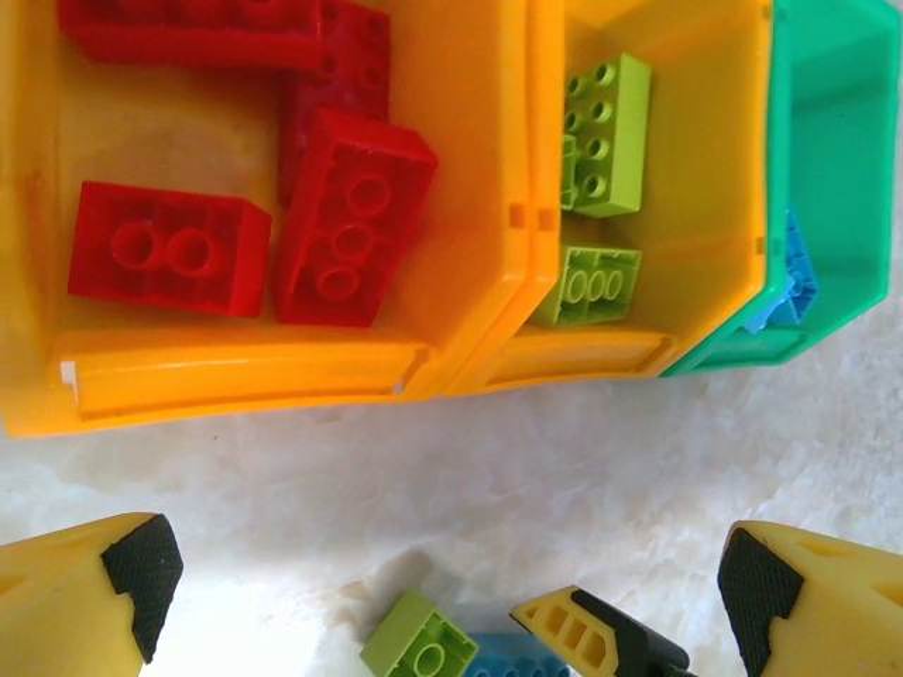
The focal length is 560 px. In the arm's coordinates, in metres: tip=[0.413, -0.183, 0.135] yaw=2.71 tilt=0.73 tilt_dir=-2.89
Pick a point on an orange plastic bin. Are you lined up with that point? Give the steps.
Orange plastic bin: pixel (256, 385)
Where the gripper would land if it went straight down: (249, 436)
Gap right in the image ~ -0.010 m
Gap up in the image ~ 0.021 m
Image right, in the arm's axes = (cos(yaw), sin(yaw)) = (cos(2.71), sin(2.71)) = (-0.908, 0.418)
Image up, in the arm's axes = (-sin(yaw), cos(yaw)) = (-0.418, -0.908)
Move = gap right * image right + gap up * image up = -0.010 * (-0.908, 0.418) + 0.021 * (-0.418, -0.908) = (0.000, -0.023) m
New position = tip + move = (0.413, -0.183) + (0.000, -0.023) = (0.413, -0.206) m
Distance to move = sqrt(0.000**2 + (-0.023)**2) = 0.023 m
Lined up (within 0.02 m)? 0.023 >= 0.02, so no
